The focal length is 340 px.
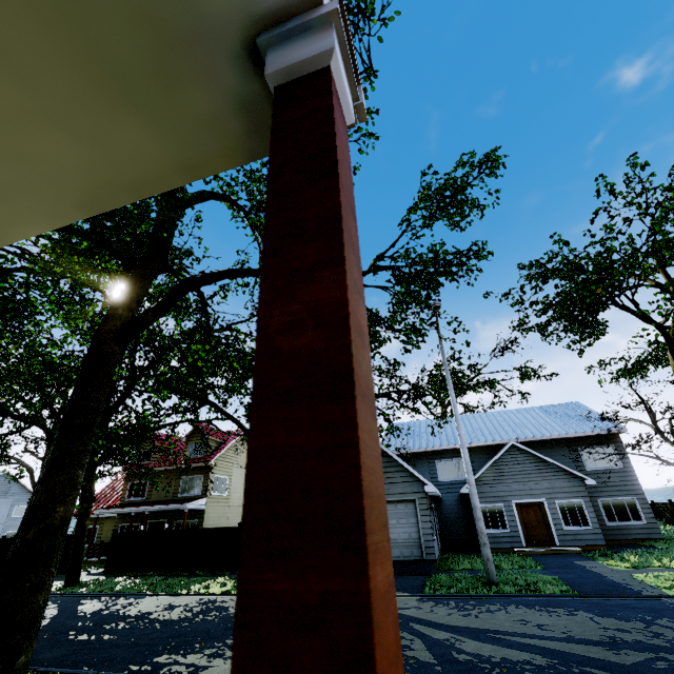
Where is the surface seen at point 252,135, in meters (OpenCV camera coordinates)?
(-0.26, -0.61, 1.02)

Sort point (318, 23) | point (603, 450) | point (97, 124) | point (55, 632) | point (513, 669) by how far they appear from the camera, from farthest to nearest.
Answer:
point (603, 450)
point (55, 632)
point (513, 669)
point (97, 124)
point (318, 23)

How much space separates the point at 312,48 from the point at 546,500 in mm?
23462

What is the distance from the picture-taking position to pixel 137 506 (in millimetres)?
24172

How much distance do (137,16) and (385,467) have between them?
18251 mm

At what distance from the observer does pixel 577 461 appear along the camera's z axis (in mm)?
21469

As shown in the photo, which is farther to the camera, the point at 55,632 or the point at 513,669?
the point at 55,632

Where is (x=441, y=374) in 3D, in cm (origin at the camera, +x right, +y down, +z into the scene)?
(586, 209, 1886)

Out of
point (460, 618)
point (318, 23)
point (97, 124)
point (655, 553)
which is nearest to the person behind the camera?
point (318, 23)

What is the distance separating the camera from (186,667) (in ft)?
21.1

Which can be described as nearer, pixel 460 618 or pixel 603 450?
pixel 460 618

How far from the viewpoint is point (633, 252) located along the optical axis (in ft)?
27.7

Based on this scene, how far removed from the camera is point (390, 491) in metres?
16.6

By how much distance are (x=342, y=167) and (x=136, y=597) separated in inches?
714

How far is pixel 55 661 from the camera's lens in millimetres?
7059

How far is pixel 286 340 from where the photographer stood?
0.43 metres

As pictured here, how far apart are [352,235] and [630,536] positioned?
27551 millimetres

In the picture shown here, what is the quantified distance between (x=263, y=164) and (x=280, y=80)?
47.7ft

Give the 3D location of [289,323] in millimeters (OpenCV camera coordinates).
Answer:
(-62, -17, 439)

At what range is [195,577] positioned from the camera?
16344 millimetres

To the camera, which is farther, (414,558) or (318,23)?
(414,558)

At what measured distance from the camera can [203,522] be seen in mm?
23922

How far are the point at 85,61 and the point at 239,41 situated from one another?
392 millimetres
